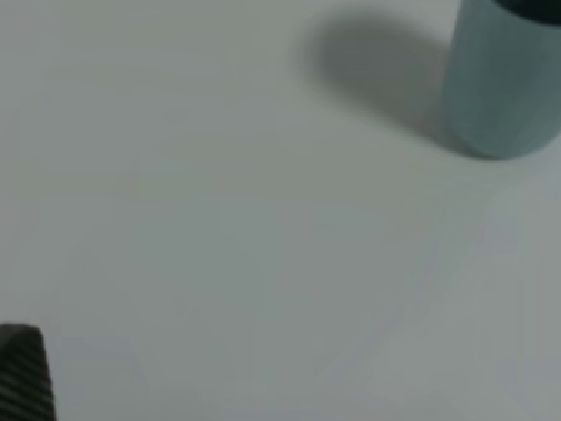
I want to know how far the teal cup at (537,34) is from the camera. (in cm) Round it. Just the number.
34

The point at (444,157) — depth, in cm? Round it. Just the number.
41

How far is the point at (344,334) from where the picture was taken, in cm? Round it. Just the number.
35

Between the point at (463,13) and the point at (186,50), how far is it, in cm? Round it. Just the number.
15

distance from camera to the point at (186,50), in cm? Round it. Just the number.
46

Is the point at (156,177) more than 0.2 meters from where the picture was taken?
Yes

